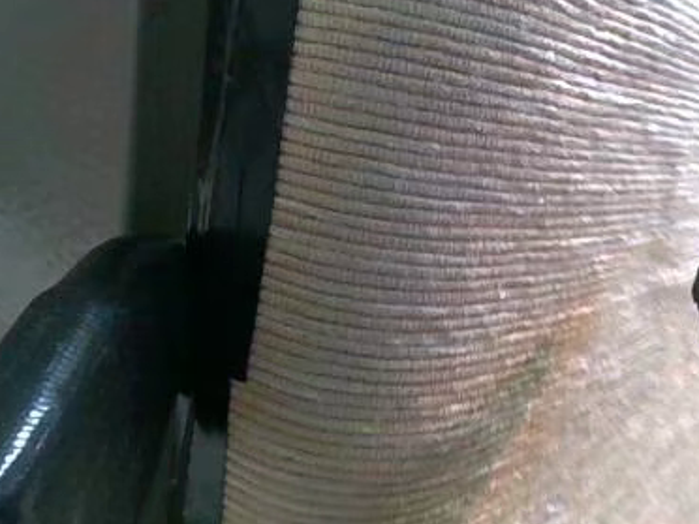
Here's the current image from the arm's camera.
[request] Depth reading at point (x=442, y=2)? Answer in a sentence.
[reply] The distance between the lens and point (x=442, y=2) is 70 mm.
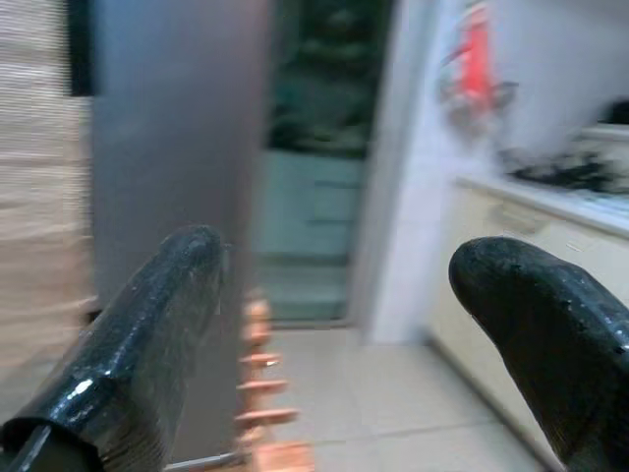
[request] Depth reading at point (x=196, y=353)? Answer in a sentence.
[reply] The distance between the lens and point (x=196, y=353) is 81 mm.
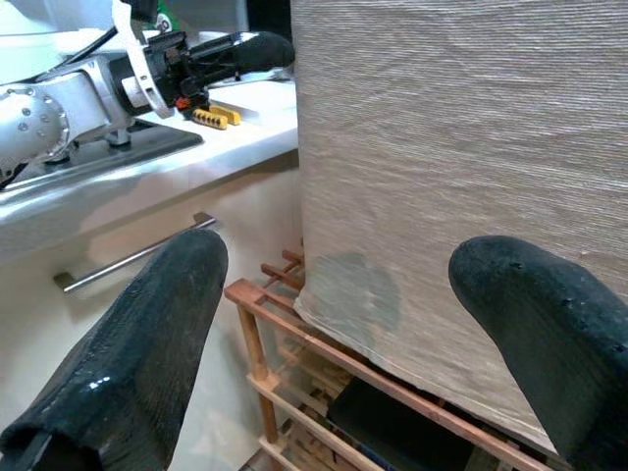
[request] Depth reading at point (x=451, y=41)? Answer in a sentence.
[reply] The distance between the lens and point (x=451, y=41) is 230 mm.
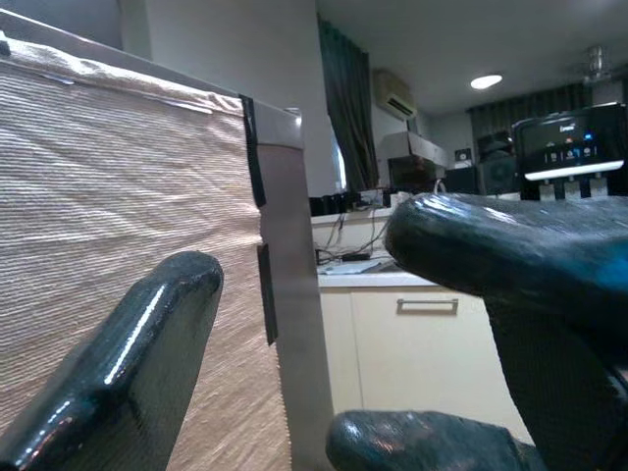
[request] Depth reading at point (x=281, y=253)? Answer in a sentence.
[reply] The distance between the lens and point (x=281, y=253) is 323 mm.
